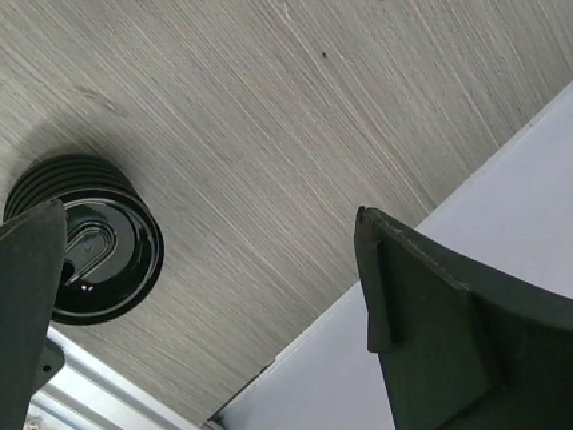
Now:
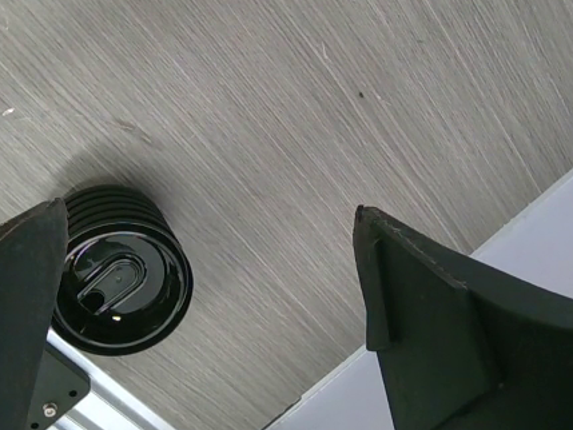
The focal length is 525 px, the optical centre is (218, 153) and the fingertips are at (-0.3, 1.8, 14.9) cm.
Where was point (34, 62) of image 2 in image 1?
out of view
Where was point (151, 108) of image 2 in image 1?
[113, 74]
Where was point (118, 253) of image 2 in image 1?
[86, 221]
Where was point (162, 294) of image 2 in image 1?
[133, 261]
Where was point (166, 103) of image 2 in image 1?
[128, 68]
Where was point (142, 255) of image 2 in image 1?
[111, 222]
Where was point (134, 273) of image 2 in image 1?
[103, 241]
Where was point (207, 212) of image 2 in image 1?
[175, 179]
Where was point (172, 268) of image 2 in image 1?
[143, 234]
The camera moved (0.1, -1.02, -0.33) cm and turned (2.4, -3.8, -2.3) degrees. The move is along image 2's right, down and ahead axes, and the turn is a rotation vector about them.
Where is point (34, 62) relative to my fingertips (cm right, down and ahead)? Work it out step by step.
Match in image 1: out of view, so can't triangulate
Depth: about 34.2 cm
Right of the camera = (x - centre x) * depth / focal length = (34 - 218) * 34.2 / 525 = -12.0 cm
Down from the camera = (y - centre y) * depth / focal length = (62 - 153) * 34.2 / 525 = -5.9 cm
Offset = (right, down, depth) - fingertips = (-12.0, -5.9, 34.2) - (-0.3, 1.8, 14.9) = (-11.7, -7.7, 19.3) cm
Between the fingers? no
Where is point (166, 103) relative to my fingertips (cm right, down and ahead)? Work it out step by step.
Match in image 1: (128, 68)
Lens distortion: small
Without the rotation = (128, 68) rotated by (-2.4, 3.8, 2.3) degrees = (167, 88)
Parallax in y = 88 - 103 = -15 px
Pixels from centre = 88 - 153 = -65 px
Depth = (focal length * move down - pixels from centre * move ahead) / parallax = (525 * (-1.02) - (-65) * (-0.33)) / (-15) = (-535.5 - 21.45) / (-15) = -556.95 / (-15) = 37.1 cm
Right of the camera = (x - centre x) * depth / focal length = (166 - 218) * 37.1 / 525 = -3.7 cm
Down from the camera = (y - centre y) * depth / focal length = (103 - 153) * 37.1 / 525 = -3.5 cm
Offset = (right, down, depth) - fingertips = (-3.7, -3.5, 37.1) - (-0.3, 1.8, 14.9) = (-3.4, -5.3, 22.2) cm
Between the fingers? no
